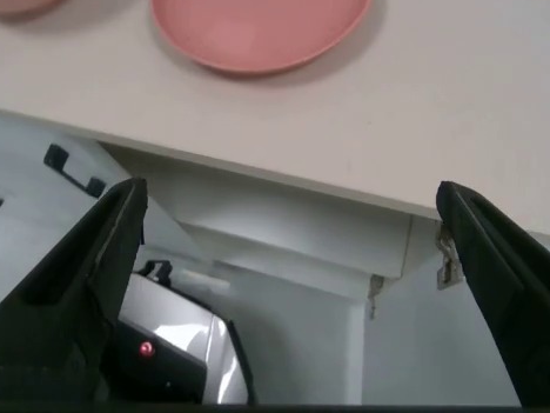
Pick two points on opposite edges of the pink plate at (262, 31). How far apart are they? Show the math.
Actual size ≈ 14.7 cm
Endpoints: (161, 31), (350, 31)
Size in pixels = 350 - 161 = 189 px
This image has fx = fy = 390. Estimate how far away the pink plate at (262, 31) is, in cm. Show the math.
Depth = focal length * actual size / size in pixels = 390 * 14.7 / 189 = 30.3 cm
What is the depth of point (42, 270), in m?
0.081
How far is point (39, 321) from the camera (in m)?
0.070
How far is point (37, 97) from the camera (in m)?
0.302
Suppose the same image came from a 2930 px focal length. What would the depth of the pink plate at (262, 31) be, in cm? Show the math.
Depth = focal length * actual size / size in pixels = 2930 * 14.7 / 189 = 227.9 cm
